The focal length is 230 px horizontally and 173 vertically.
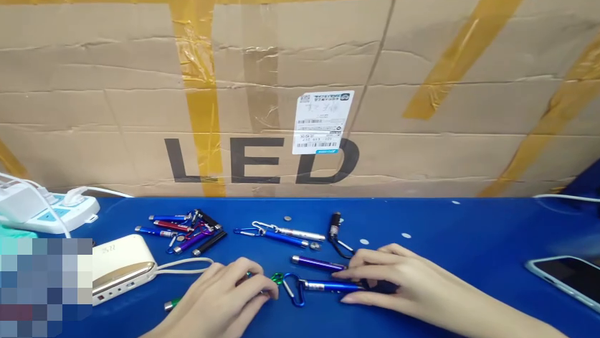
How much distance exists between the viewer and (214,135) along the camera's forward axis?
0.351 m

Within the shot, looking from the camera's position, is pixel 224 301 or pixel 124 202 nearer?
pixel 224 301

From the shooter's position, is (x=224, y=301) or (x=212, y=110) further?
(x=212, y=110)

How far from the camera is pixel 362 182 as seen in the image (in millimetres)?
473

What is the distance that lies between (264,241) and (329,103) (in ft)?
0.925

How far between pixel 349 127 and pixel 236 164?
198 mm

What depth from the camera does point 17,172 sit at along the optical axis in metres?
0.292

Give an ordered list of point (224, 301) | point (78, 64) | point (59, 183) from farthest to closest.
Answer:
point (59, 183)
point (78, 64)
point (224, 301)

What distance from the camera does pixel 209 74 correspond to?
28.3cm

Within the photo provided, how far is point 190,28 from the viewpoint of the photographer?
0.247m

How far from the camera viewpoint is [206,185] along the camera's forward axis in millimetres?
413

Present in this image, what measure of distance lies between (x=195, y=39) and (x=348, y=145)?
0.990ft

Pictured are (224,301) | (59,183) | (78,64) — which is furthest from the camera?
(59,183)

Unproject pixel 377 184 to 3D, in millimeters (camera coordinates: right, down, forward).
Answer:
(136, 38, 485)

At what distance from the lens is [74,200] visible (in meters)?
0.299

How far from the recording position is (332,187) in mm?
468

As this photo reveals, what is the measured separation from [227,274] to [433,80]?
40.1 cm

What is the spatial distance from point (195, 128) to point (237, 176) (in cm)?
14.1

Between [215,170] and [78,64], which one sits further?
[215,170]

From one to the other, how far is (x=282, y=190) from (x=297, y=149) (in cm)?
11.7

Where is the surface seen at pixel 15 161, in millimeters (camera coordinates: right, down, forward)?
(-503, -20, 281)

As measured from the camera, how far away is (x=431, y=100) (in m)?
0.381

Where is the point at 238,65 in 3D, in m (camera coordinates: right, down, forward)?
(-0.080, -0.182, 0.288)
